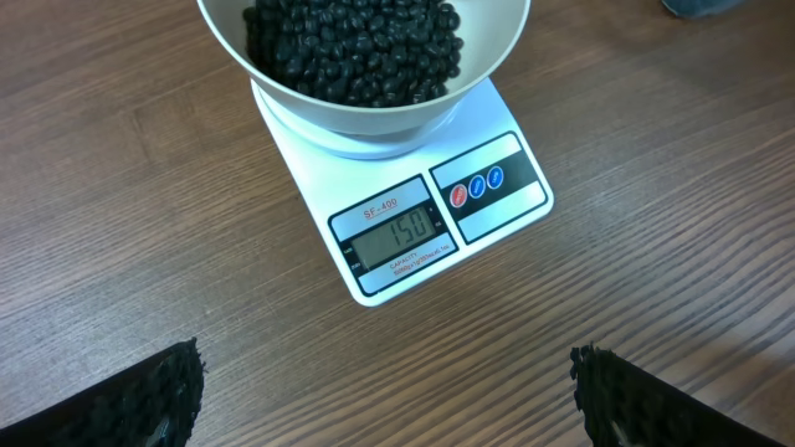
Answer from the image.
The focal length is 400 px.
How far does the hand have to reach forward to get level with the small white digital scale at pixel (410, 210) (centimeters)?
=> Around 16.4 cm forward.
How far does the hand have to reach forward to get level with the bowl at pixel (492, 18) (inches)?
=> 7.6 in or so.
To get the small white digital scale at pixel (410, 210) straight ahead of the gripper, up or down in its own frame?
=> Move down.
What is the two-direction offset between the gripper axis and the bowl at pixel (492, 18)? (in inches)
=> You'd move 2.2 in right and 3.1 in up.
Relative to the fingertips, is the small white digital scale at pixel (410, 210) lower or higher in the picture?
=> In the picture, the small white digital scale at pixel (410, 210) appears higher than the fingertips.
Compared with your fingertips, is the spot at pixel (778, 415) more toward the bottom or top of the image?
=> The spot at pixel (778, 415) is closer to the bottom edge than the fingertips.
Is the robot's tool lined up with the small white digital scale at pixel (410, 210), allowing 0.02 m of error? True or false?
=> false
